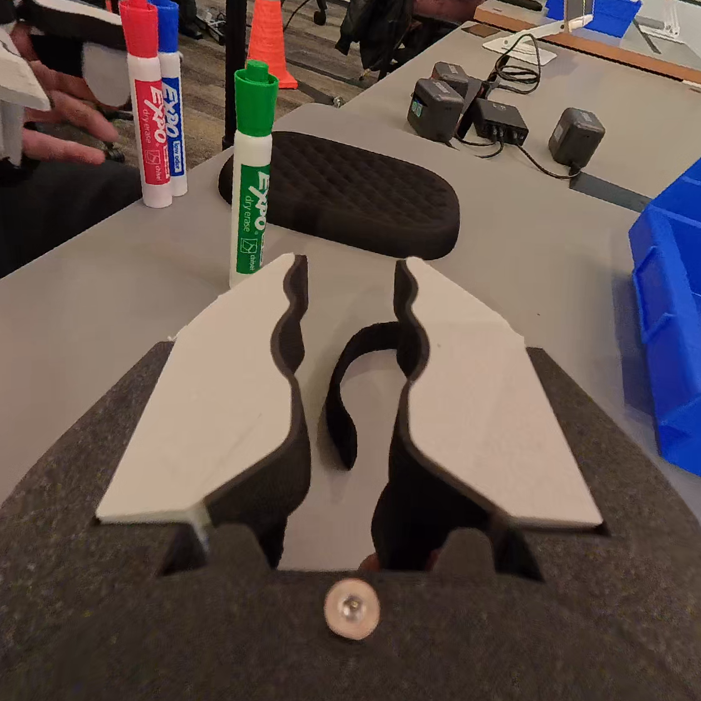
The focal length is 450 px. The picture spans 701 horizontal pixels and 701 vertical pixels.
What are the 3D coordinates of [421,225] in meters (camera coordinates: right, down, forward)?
(0.050, -0.092, 0.309)

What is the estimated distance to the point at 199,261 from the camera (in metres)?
0.266

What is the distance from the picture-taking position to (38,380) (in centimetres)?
19.7

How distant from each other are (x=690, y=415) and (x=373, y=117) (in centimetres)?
55.3

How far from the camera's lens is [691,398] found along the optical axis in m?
0.198

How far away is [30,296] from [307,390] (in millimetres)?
148

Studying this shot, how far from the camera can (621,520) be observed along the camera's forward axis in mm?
66

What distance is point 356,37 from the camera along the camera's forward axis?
177.3 cm

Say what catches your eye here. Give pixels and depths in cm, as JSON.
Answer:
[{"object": "red marker", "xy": [147, 107], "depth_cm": 24.2}, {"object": "green marker", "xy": [251, 171], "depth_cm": 19.9}, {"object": "strap", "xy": [336, 404], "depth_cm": 20.2}]

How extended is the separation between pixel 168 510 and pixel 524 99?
3.249ft

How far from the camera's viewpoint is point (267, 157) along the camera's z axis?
0.197 m

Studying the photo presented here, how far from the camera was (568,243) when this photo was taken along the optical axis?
371 millimetres

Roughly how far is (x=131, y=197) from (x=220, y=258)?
0.615ft

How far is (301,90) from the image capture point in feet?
8.132

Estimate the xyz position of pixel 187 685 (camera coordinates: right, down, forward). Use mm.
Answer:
(-16, 32, 48)
